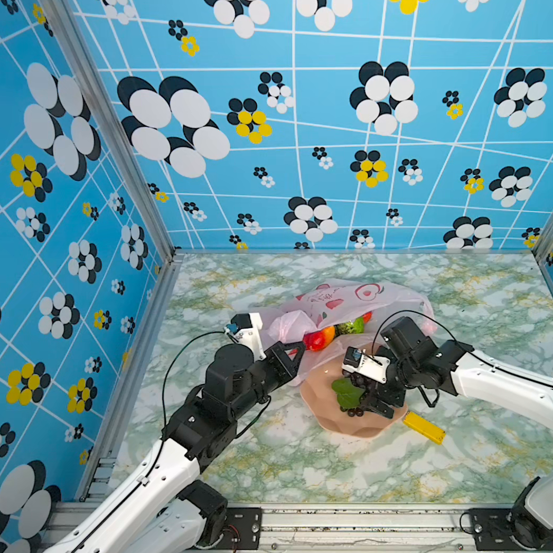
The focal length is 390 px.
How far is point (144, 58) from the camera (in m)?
0.837
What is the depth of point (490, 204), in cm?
112.8
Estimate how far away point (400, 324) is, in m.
0.687
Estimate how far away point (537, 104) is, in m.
0.909
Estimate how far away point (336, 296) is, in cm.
93.1
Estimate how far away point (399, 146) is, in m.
0.994
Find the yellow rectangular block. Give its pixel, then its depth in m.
(430, 430), 0.868 m
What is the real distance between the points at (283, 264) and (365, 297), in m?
0.380
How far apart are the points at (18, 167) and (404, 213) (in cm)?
90.7
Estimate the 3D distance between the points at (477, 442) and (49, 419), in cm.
88.4
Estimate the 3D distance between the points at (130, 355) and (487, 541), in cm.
94.5
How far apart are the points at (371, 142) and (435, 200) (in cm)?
26.5
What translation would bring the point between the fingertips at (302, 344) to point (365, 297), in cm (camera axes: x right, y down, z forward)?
13.5, -8.7, 15.1
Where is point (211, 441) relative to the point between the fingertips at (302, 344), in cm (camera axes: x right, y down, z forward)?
-11.1, 10.1, -21.9
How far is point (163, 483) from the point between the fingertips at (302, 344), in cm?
33.6
